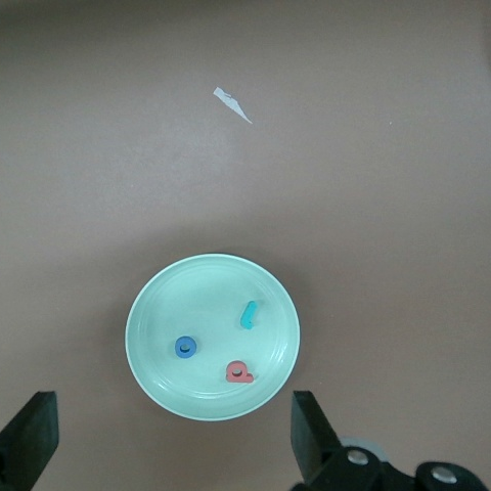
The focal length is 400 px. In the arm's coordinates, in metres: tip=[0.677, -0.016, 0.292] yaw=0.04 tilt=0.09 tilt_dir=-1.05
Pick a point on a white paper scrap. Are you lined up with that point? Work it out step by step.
White paper scrap: at (219, 92)
Spot straight below the gripper: (181, 265)
Offset right in the image: about 0.047 m
Offset up in the image: about 0.189 m
Image right, in the arm's axes = (cos(yaw), sin(yaw)) = (cos(0.04), sin(0.04)) = (0.999, 0.040)
Image up, in the arm's axes = (-sin(yaw), cos(yaw)) = (-0.040, 0.999)
Move = offset right * image right + offset up * image up = 0.047 * (0.999, 0.040) + 0.189 * (-0.040, 0.999) = (0.039, 0.191) m
Goal = tip + move = (0.677, -0.016) + (0.039, 0.191) = (0.716, 0.175) m
Length of the move = sqrt(0.039^2 + 0.191^2) = 0.195 m
Lined up (within 0.02 m)? 0.195 >= 0.02, so no
